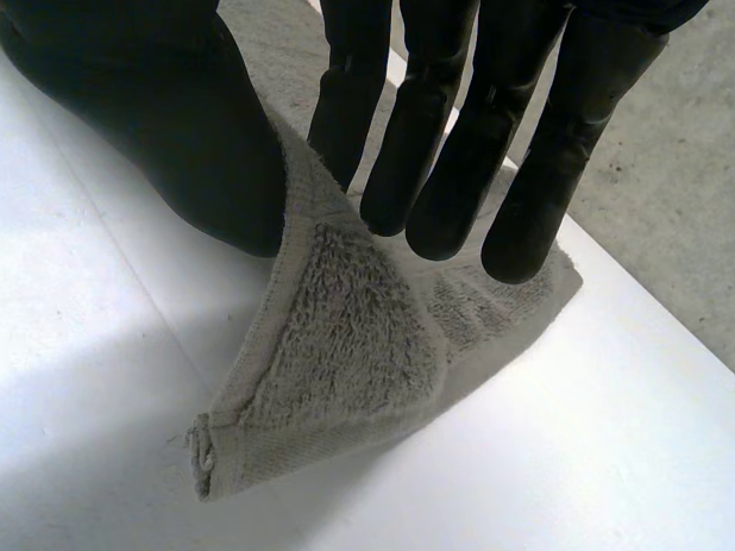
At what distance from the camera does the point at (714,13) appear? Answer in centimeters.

47.3 cm

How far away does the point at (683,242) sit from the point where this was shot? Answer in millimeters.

526 mm

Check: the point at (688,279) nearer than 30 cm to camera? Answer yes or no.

no

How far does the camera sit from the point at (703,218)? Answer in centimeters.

51.0 cm

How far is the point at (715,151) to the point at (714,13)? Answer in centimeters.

13.8 cm

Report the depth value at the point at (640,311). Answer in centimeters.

51.4 cm

